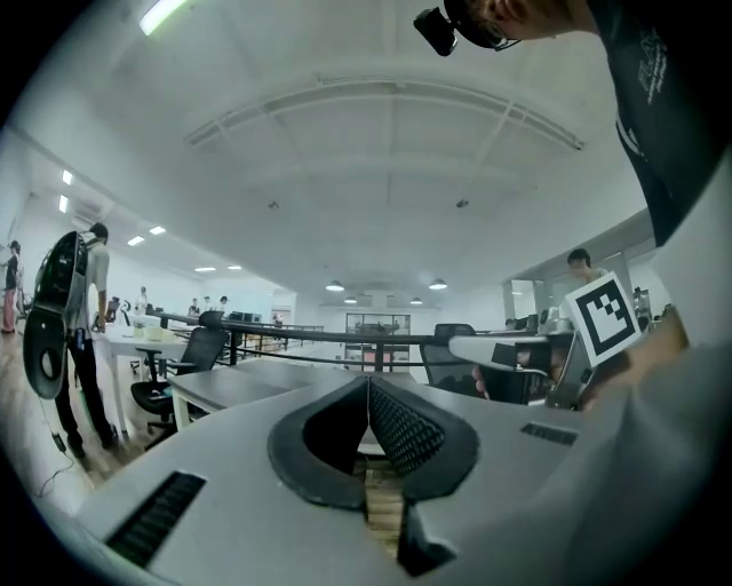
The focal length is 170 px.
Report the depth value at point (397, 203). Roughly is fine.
11 feet.
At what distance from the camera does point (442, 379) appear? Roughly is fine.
I'd say 3 feet.
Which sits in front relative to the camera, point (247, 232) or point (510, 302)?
Point (247, 232) is closer.
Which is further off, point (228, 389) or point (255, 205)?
The farther one is point (255, 205).
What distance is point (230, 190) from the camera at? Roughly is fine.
Its depth is about 8 feet.
